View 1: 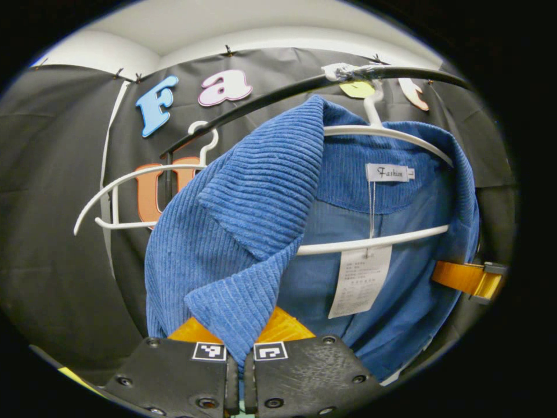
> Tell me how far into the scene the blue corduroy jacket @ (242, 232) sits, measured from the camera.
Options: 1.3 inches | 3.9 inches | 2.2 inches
3.9 inches
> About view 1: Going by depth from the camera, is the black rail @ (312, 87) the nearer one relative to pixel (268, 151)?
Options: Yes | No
No
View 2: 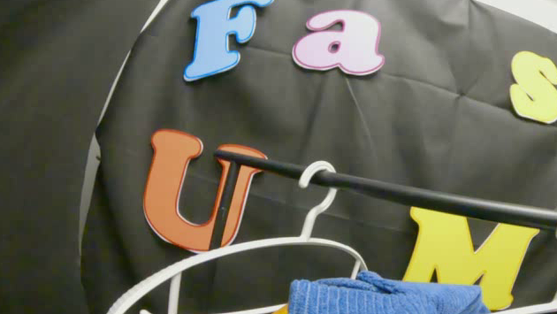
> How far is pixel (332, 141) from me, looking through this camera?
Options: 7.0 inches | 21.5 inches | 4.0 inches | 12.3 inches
21.5 inches
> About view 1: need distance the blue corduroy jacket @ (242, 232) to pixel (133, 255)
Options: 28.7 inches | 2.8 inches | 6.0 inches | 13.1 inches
28.7 inches
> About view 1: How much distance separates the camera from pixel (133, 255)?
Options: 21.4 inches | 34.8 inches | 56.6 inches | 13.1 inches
21.4 inches
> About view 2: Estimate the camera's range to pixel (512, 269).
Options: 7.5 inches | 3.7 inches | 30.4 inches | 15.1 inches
15.1 inches
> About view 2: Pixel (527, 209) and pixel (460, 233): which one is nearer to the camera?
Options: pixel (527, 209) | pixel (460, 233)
pixel (527, 209)
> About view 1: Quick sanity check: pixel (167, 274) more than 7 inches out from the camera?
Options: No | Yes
No
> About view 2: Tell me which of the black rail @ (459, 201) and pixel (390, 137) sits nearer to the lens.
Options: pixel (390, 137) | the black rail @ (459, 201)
the black rail @ (459, 201)
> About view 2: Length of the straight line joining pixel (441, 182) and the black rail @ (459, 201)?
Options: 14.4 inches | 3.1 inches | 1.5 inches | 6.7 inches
14.4 inches
